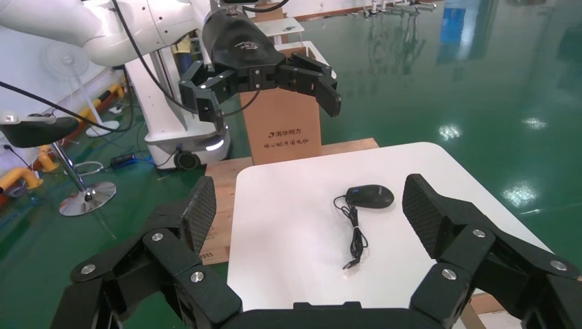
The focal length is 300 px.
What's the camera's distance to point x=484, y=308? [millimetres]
443

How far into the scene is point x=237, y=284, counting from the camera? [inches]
22.6

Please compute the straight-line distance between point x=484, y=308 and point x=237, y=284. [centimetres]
41.6

